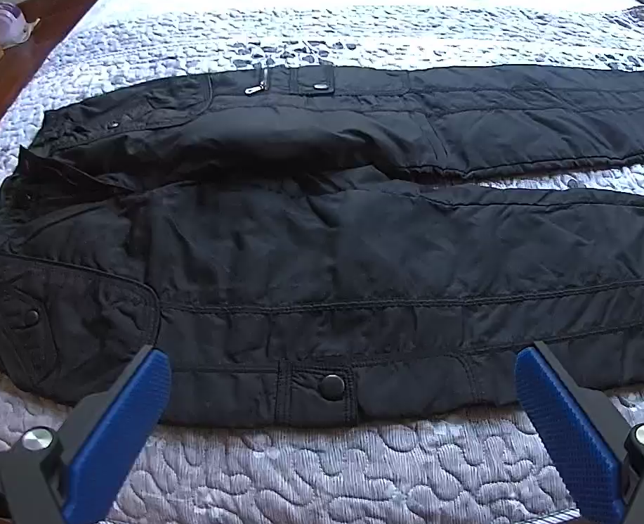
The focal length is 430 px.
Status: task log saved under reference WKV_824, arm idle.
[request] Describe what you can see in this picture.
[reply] A pair of black trousers lies spread out on a light quilted cover, with the blue-padded jaws of my gripper at the bottom corners.
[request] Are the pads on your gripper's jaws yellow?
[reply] No, the pads on my gripper's jaws are blue.
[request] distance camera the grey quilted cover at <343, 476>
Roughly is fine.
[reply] 27 centimeters
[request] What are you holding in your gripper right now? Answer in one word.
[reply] Nothing
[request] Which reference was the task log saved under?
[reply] The task log was saved under reference WKV_824.
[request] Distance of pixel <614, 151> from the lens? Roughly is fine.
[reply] 41 centimeters
